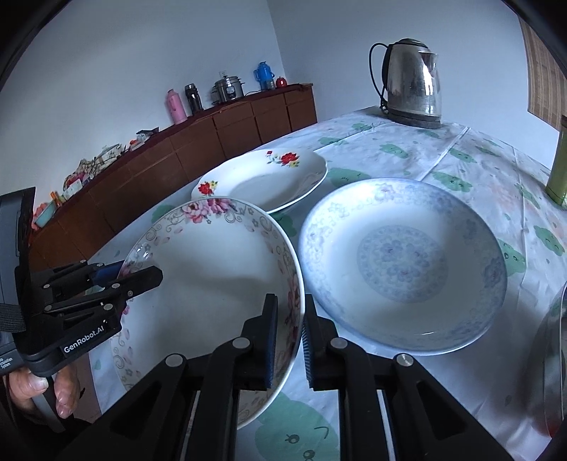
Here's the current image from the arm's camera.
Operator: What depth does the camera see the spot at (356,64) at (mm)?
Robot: 1401 millimeters
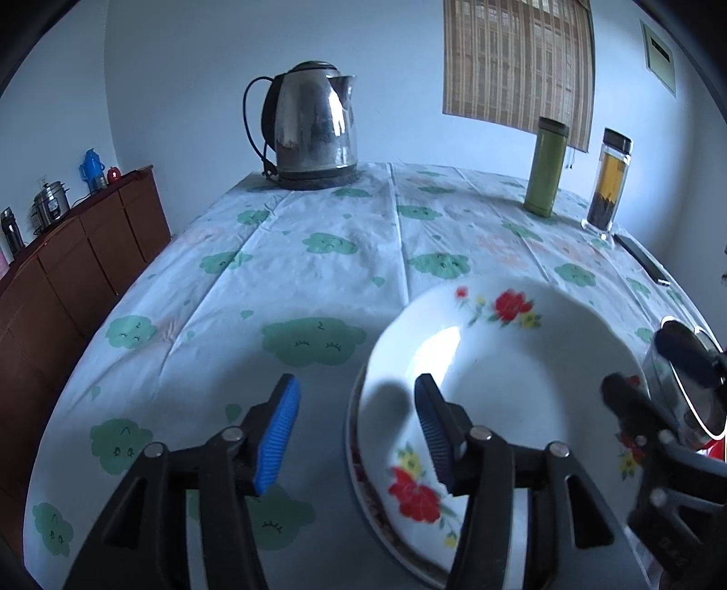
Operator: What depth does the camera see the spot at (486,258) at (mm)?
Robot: 280 millimeters
